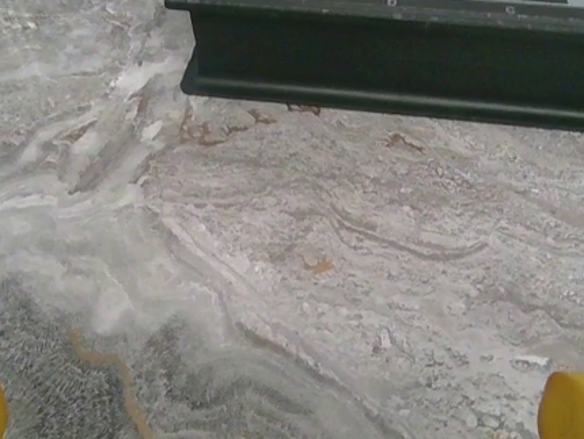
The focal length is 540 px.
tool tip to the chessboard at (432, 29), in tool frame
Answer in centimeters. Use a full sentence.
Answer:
The arm brings its fingertips to the chessboard by translating the gripper 5.5 cm to the right, 4.8 cm up and 12.0 cm forward.
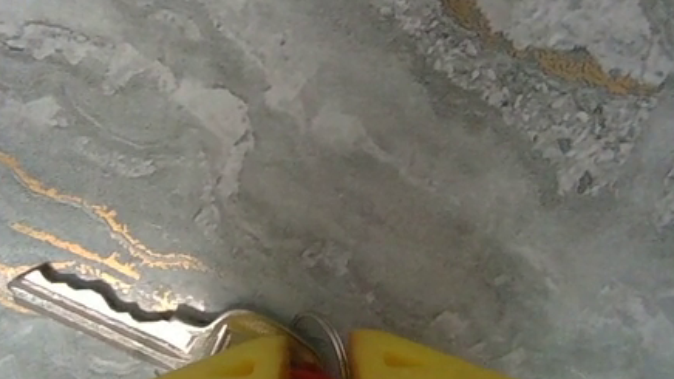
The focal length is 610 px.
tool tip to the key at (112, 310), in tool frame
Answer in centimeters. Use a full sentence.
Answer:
The arm brings its fingertips to the key at (112, 310) by translating the gripper 3.5 cm to the left, 0.2 cm up and 1.0 cm forward.
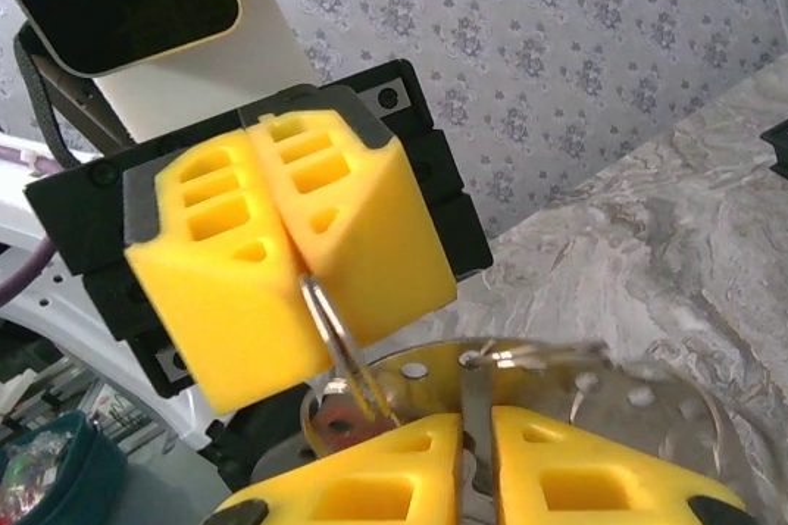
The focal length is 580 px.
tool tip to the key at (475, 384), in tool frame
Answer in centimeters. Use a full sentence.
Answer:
The arm brings its fingertips to the key at (475, 384) by translating the gripper 0.0 cm to the left, 0.5 cm up and 0.7 cm forward.
